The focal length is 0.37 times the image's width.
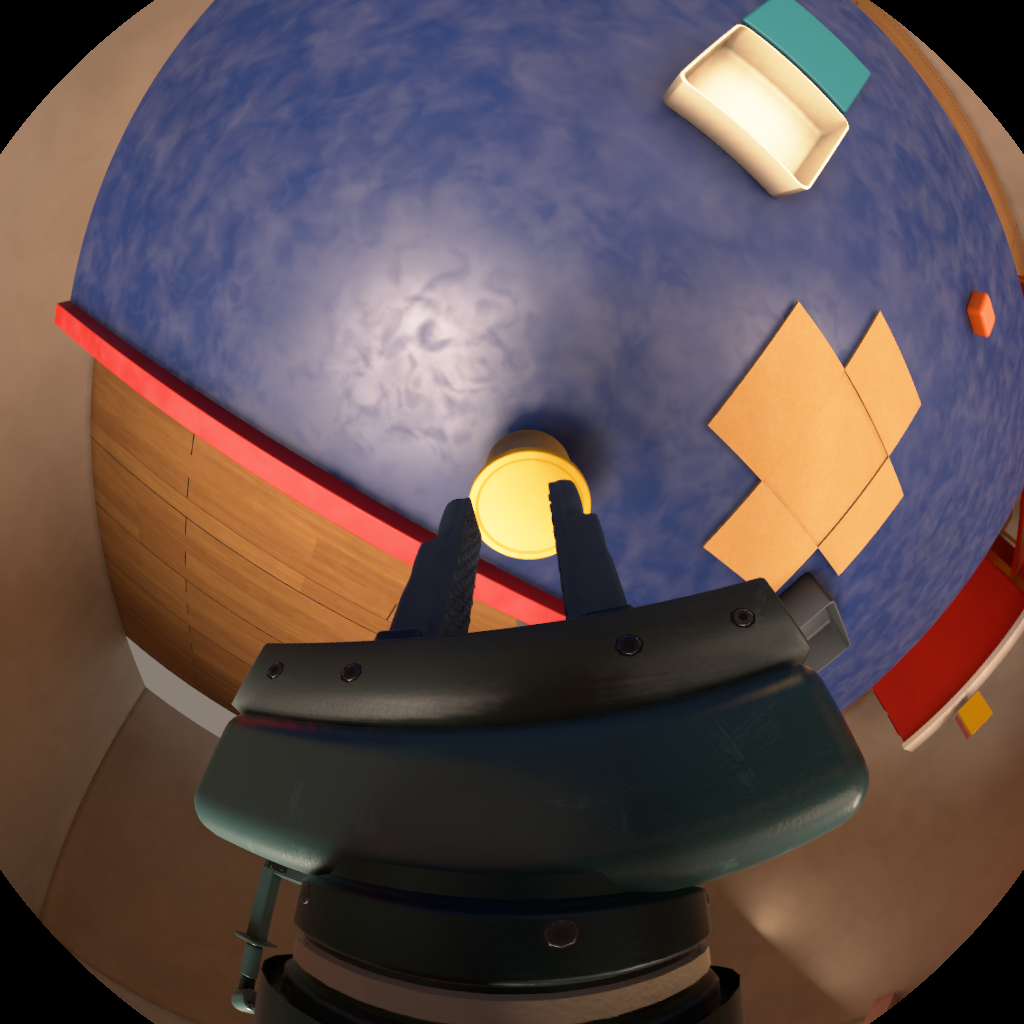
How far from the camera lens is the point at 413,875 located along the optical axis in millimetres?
26

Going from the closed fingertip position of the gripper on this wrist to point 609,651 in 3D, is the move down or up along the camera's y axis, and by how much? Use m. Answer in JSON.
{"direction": "down", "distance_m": 0.023}

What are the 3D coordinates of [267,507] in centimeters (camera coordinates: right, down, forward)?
(-96.5, -1.8, 127.1)

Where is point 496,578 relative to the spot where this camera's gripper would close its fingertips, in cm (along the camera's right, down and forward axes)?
(-1.5, 6.3, 19.7)

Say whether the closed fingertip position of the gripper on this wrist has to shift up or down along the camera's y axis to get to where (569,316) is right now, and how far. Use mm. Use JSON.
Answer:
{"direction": "up", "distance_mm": 146}

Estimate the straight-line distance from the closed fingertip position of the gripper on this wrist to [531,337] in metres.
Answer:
0.17

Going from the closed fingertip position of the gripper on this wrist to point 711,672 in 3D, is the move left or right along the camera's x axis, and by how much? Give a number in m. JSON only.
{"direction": "right", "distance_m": 0.029}

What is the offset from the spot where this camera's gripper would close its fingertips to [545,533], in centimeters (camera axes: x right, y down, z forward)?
(2.3, 1.6, 11.4)

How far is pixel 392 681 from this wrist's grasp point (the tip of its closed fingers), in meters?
0.10

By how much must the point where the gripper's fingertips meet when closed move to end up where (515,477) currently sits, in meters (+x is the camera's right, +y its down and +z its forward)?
(0.002, -0.022, 0.093)

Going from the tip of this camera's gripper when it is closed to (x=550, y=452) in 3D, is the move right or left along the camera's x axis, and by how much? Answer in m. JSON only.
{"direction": "right", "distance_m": 0.024}

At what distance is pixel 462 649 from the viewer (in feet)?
0.21

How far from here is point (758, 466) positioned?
30.2 centimetres

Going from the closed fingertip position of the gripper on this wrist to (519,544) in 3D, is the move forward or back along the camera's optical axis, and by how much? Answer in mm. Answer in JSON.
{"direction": "forward", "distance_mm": 119}

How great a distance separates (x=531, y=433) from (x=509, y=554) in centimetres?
9.4

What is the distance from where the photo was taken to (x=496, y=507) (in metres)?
0.26

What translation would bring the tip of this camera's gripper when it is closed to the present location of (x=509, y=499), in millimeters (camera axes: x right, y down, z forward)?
(-2, -8, 101)

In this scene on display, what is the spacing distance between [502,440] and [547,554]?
0.313 ft

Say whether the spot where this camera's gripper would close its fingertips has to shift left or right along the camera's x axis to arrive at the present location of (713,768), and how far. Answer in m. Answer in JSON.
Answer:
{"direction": "right", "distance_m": 0.024}

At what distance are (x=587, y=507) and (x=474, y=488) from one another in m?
0.08
